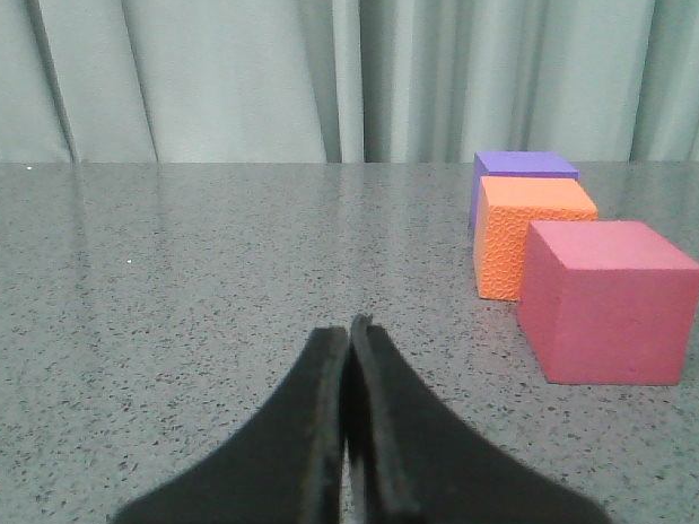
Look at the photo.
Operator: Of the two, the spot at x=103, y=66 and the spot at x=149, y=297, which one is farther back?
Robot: spot at x=103, y=66
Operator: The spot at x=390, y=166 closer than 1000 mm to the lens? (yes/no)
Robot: yes
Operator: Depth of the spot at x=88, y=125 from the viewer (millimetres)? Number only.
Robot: 614
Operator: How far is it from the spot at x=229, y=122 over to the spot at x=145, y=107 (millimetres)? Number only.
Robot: 96
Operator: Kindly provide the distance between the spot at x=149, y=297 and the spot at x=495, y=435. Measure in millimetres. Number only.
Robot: 218
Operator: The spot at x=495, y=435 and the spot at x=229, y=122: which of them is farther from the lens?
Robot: spot at x=229, y=122
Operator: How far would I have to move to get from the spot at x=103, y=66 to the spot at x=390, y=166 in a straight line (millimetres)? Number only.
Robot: 327
